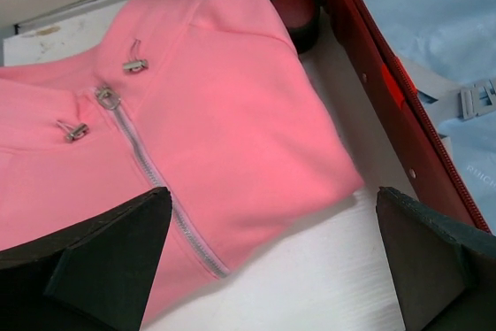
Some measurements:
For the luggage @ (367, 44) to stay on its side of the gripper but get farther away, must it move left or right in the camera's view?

right

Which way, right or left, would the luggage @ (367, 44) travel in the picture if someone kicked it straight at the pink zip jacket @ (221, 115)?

left

